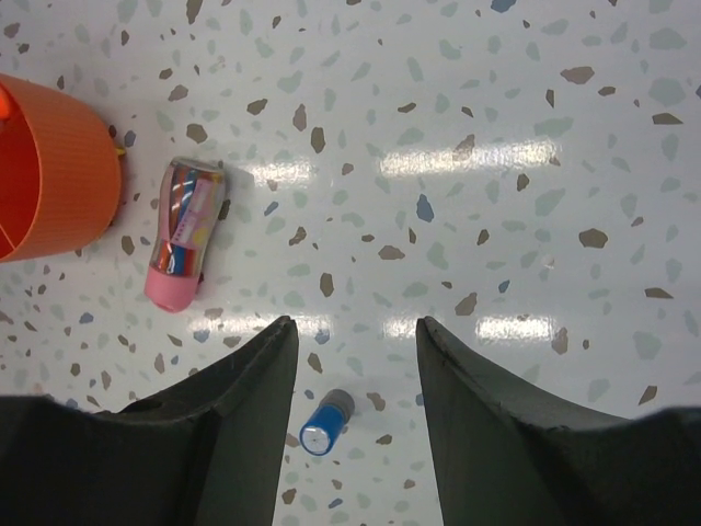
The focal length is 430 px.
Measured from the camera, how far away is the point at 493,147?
0.318 m

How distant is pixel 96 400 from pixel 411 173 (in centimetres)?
40.0

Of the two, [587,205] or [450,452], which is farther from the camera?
[587,205]

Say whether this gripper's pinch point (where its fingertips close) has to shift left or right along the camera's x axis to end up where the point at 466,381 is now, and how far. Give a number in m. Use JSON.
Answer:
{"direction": "right", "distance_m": 0.023}

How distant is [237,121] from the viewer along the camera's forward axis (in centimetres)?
36.5

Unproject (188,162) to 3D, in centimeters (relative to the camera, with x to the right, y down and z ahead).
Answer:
(-13.8, -8.6, 34.8)

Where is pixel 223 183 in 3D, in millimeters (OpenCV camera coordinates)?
(-112, -71, 355)

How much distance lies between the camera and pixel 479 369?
93mm

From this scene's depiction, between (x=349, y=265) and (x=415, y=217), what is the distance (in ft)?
0.221

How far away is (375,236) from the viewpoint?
35.0 cm

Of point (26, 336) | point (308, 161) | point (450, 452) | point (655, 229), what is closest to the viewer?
point (450, 452)

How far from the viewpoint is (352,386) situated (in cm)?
37.6

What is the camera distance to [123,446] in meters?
0.046

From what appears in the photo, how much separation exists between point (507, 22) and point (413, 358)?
0.861 feet

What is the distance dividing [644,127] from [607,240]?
80mm

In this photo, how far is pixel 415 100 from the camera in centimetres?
32.6

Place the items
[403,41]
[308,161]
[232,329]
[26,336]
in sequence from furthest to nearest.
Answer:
[26,336]
[232,329]
[308,161]
[403,41]

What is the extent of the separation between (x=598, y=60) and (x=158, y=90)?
0.354 meters

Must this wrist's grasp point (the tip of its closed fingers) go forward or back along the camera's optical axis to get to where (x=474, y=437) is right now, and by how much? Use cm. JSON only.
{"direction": "back", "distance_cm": 7.6}

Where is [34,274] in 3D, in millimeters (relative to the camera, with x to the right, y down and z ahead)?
(-341, 5, 447)

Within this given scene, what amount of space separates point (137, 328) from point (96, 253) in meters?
0.084

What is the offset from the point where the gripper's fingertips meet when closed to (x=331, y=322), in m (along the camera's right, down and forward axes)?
(-0.023, 0.028, 0.222)

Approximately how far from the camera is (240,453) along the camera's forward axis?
3.09 inches

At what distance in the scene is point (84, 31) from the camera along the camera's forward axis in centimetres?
38.8

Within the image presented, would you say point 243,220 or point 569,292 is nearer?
point 569,292

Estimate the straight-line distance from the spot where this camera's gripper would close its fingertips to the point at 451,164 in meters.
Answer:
0.215

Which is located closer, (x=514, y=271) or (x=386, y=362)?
(x=514, y=271)
